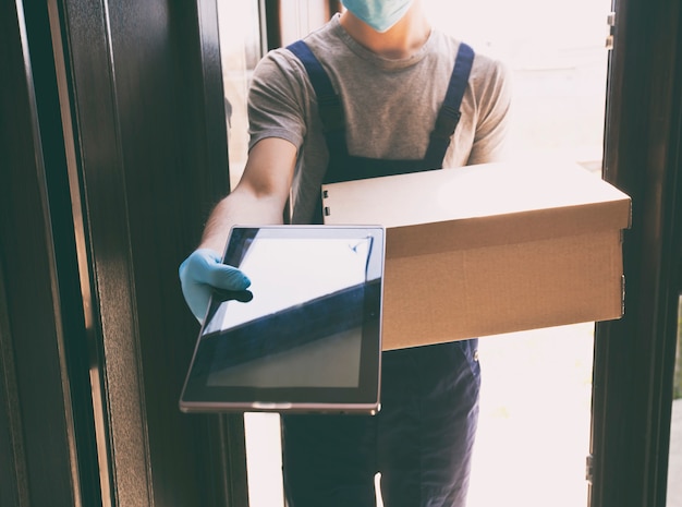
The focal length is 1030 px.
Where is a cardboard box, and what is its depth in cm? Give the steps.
Pixel: (490, 248)
Edge pixels: (325, 221), (621, 252)
Span in pixels = sqrt((621 - 325)^2 + (252 - 221)^2) = 298 px
Actual span ≈ 39.8 cm
Depth = focal length * actual span / span in pixels = 1030 * 39.8 / 298 = 137.6 cm
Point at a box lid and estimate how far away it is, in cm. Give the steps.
Pixel: (479, 206)
Edge pixels: (325, 210), (630, 202)
Span in pixels = sqrt((630 - 325)^2 + (210 - 202)^2) = 305 px
Actual span ≈ 40.6 cm
Depth = focal length * actual span / span in pixels = 1030 * 40.6 / 305 = 137.1 cm
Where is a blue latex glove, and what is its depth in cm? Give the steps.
Pixel: (207, 279)
Edge pixels: (183, 293), (232, 266)
Span in pixels = sqrt((232 - 183)^2 + (293 - 266)^2) = 56 px
Actual span ≈ 6.6 cm
Depth = focal length * actual span / span in pixels = 1030 * 6.6 / 56 = 121.4 cm
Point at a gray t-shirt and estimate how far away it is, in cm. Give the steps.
Pixel: (375, 107)
Edge pixels: (248, 111), (508, 100)
Span in pixels = sqrt((508 - 248)^2 + (111 - 100)^2) = 260 px
Actual span ≈ 40.9 cm
Depth = focal length * actual span / span in pixels = 1030 * 40.9 / 260 = 162.0 cm
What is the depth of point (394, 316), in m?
1.363
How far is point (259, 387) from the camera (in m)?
1.082
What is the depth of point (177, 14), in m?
1.567
